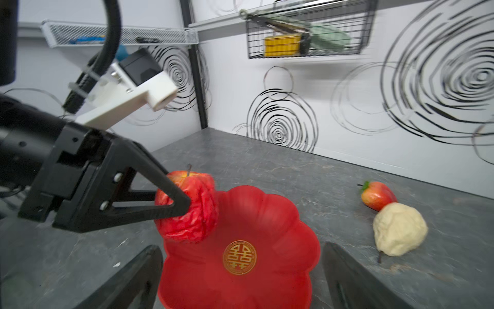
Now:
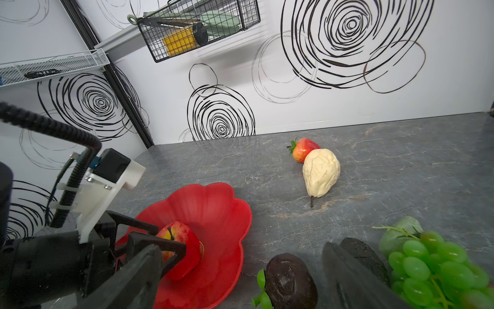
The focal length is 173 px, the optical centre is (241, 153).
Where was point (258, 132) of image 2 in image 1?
[316, 152]
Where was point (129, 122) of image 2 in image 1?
[194, 100]
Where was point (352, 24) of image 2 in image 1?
[482, 76]
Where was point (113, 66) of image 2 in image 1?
[197, 46]
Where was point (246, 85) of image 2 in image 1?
[322, 102]
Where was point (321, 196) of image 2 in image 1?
[392, 256]
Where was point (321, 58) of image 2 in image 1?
[424, 102]
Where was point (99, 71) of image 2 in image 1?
[185, 48]
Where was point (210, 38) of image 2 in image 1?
[313, 51]
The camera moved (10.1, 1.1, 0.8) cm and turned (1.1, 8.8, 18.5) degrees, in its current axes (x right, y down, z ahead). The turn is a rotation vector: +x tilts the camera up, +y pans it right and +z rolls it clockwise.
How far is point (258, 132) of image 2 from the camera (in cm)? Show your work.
Same point in image 1: (316, 152)
Lens distortion: small
With the camera's turn undone = (316, 152) rotated by (-1.1, -8.8, -18.5) degrees = (283, 137)
Shift in x = 283 - 258 = 25 px
Pixels from centre = 283 - 241 = 42 px
Depth = (focal length * move right - pixels from centre * move ahead) / shift = (173 * 10.1 - 42 * 0.8) / 25 = (1747.3 - 33.6) / 25 = 1713.7 / 25 = 68.5 cm
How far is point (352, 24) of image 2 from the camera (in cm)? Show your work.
Same point in image 1: (482, 76)
Lens distortion: small, but non-square pixels can throw off triangulation
Depth by eye ≈ 43.3 cm
